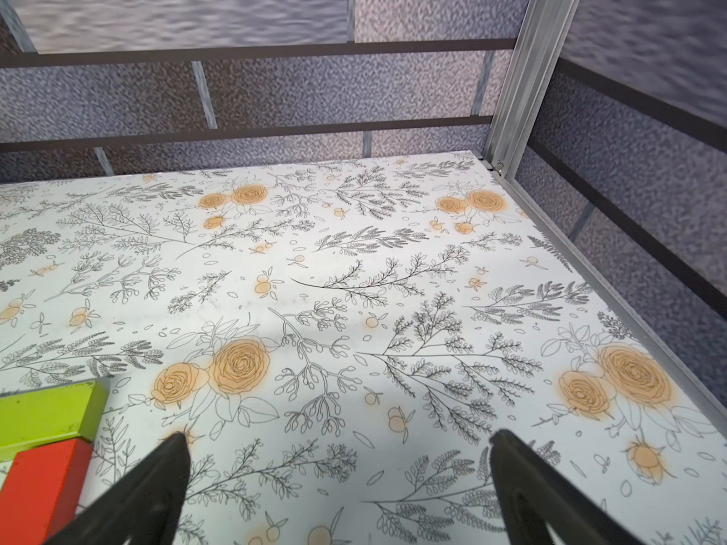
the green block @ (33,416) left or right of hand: left
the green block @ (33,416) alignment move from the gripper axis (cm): left by 17, down by 5
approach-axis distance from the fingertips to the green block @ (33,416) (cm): 6
